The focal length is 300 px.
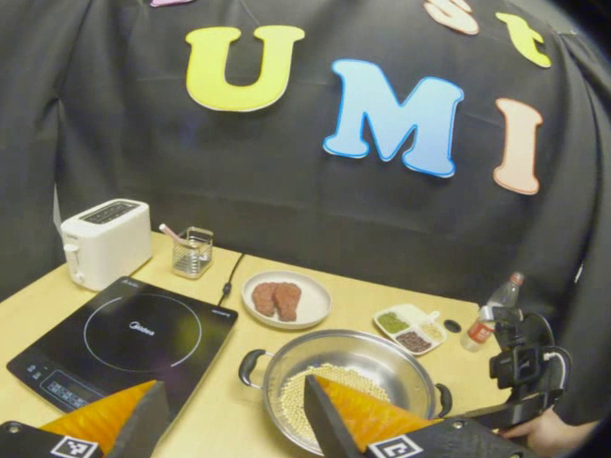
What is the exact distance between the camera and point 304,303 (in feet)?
2.228

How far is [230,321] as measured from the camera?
1.669 feet

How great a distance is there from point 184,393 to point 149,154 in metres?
0.774

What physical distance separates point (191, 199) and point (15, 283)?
2.459 feet

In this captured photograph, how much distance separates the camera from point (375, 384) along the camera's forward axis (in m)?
0.450

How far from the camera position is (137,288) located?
523 mm

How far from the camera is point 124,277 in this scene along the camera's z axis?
543 mm

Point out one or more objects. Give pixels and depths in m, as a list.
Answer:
- induction cooktop (125,342): 0.377 m

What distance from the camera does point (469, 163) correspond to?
738 mm

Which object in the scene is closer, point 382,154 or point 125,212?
point 125,212

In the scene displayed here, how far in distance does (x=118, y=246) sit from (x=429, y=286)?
0.905 m

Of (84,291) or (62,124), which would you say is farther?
(62,124)

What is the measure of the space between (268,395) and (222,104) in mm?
788

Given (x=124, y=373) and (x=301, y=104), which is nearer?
(x=124, y=373)

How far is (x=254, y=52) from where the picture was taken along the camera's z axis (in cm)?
67.1

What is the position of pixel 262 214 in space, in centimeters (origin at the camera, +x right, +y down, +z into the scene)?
(-12.3, -5.0, 83.0)

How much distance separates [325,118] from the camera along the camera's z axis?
0.728 m

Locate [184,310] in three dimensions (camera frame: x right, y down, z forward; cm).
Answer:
(-22.8, 17.9, 50.1)
